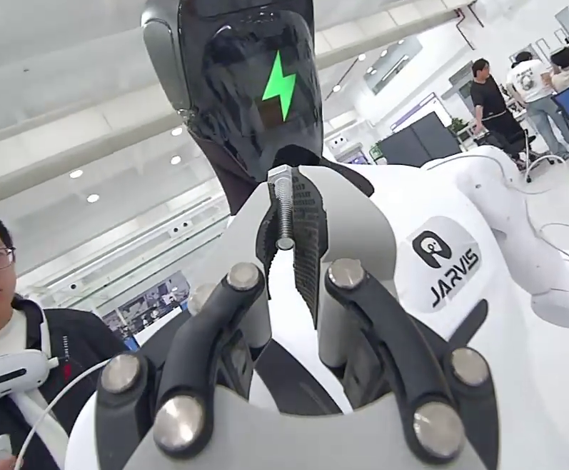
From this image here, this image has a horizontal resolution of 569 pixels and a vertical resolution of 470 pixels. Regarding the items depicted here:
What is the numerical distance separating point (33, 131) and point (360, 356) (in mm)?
5323

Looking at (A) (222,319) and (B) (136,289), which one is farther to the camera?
(B) (136,289)

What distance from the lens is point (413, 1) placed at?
6085 millimetres

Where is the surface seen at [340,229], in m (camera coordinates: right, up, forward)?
(0.015, 0.002, 0.101)

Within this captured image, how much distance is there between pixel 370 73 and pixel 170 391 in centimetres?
749.7

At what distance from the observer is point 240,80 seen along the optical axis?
308 millimetres

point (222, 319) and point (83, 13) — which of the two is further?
point (83, 13)

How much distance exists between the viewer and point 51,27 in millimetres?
3654

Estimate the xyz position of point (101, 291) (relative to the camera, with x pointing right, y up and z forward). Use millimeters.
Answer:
(-3077, -913, 6122)

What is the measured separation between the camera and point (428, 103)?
6100 mm

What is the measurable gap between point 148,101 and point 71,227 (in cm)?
256.5

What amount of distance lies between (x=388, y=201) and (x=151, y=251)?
255.08 inches

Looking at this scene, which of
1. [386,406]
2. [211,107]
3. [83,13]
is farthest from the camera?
[83,13]

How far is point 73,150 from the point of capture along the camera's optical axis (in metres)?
4.288

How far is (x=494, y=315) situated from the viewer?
1.003 feet

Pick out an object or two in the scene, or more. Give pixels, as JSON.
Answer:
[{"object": "bolt", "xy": [282, 205]}]

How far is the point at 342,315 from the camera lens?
0.086 m

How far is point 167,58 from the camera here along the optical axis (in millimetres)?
311
